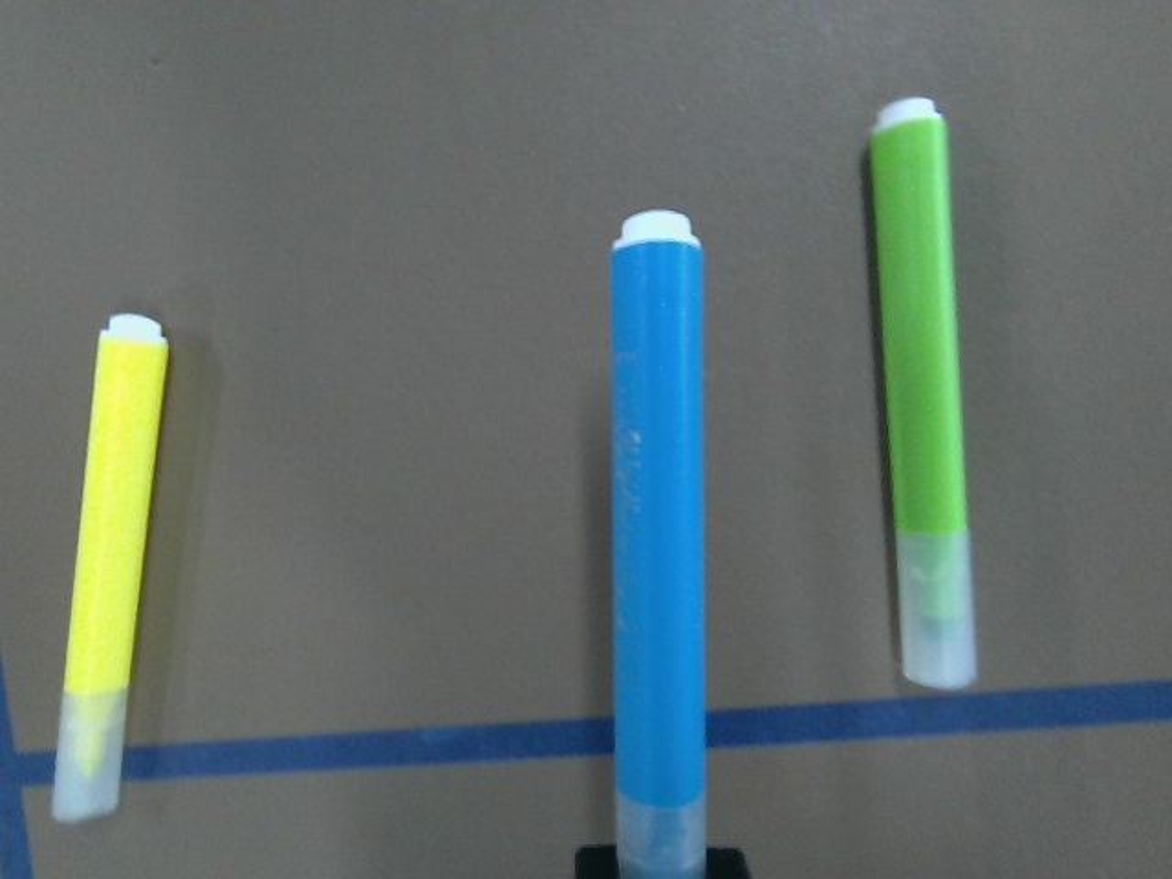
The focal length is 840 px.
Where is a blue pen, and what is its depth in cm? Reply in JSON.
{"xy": [656, 260], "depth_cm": 13.0}
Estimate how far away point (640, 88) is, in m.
0.20
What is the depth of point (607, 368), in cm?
20.2
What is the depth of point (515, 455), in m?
0.20
